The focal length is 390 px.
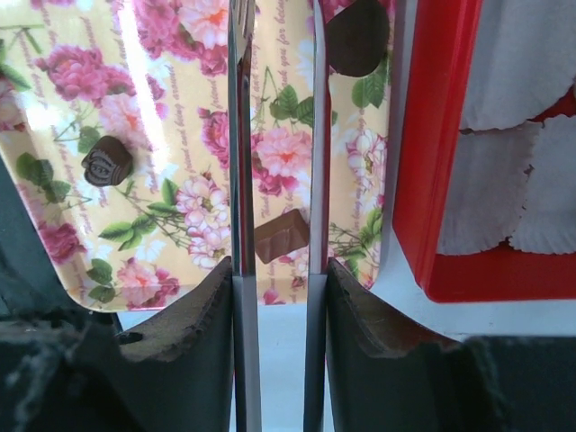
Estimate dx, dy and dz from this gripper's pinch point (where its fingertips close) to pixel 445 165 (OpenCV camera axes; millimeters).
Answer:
(72, -40, 20)

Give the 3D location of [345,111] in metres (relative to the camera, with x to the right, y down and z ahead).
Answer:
(0.031, -0.058, 0.215)

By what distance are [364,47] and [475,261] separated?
0.143m

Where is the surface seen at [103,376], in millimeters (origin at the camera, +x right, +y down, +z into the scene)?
(-21, 18, 43)

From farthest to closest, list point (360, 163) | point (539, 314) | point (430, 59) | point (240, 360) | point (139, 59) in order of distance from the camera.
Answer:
1. point (539, 314)
2. point (360, 163)
3. point (139, 59)
4. point (430, 59)
5. point (240, 360)

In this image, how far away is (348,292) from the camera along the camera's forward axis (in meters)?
0.102

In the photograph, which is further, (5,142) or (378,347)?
(5,142)

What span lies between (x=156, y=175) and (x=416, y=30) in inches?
6.42

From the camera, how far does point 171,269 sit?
271 millimetres

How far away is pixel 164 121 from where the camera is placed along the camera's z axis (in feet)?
0.705

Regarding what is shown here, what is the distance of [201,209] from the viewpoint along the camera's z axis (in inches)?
9.61

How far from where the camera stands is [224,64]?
0.656 ft

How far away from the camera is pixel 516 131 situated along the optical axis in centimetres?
20.8

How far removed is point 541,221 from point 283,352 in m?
0.209

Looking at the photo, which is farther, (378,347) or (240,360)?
(240,360)

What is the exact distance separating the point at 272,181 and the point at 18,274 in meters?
0.198

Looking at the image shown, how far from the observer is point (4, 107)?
20.6cm

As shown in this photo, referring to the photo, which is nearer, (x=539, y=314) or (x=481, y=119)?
(x=481, y=119)

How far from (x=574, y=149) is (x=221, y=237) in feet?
0.692

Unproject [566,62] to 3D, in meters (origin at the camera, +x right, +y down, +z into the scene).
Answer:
(0.135, -0.075, 0.189)

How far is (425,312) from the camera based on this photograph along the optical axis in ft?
0.973

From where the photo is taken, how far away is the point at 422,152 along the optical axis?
19.1 cm

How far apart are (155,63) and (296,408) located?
12.28 inches

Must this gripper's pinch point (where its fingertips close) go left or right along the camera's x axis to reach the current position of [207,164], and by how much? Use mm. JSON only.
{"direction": "left", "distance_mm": 44}

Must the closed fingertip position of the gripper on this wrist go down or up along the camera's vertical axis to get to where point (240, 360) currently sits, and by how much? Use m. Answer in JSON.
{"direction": "down", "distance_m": 0.024}

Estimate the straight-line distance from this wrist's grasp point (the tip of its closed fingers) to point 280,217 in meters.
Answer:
0.099

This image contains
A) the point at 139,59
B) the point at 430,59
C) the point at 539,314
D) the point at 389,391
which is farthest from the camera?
the point at 539,314
